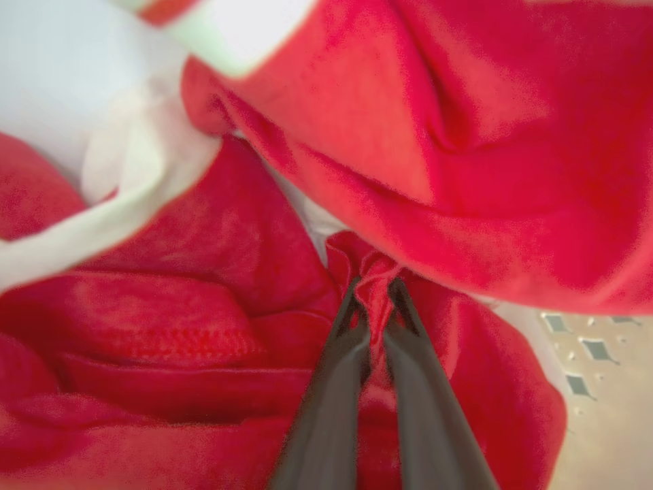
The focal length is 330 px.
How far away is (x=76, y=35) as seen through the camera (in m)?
0.102

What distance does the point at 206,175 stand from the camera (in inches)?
3.76

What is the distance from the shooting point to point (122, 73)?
0.106 m

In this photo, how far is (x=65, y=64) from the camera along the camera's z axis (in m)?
0.104

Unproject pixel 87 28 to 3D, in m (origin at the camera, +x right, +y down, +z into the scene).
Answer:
(-0.067, -0.061, 0.101)

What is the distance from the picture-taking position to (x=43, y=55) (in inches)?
4.06

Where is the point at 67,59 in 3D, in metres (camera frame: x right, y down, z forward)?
(-0.075, -0.054, 0.104)

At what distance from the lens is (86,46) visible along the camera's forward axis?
0.103 meters

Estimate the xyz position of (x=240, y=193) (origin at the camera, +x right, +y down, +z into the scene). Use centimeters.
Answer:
(-2.4, -1.5, 10.0)

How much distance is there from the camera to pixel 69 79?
0.106 metres

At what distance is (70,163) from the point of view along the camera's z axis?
0.371ft

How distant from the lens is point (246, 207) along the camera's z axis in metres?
0.101
